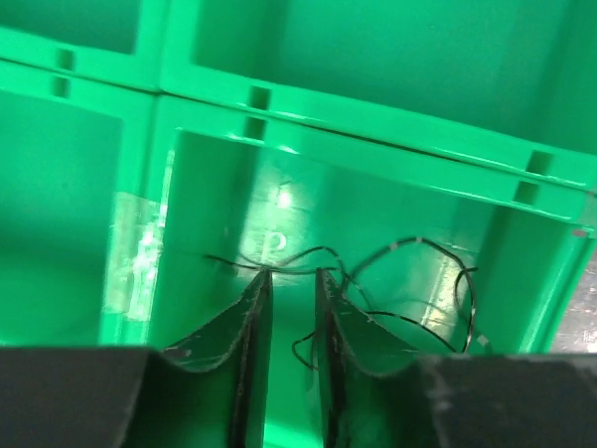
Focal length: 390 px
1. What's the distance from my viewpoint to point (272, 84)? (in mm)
Depth: 124 mm.
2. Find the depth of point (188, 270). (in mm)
174 mm.
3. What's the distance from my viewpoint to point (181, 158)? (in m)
Around 0.138 m.
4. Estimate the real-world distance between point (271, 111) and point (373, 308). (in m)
About 0.069 m.
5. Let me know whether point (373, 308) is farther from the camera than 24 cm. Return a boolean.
false
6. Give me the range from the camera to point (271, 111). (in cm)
Its depth is about 12.6 cm.
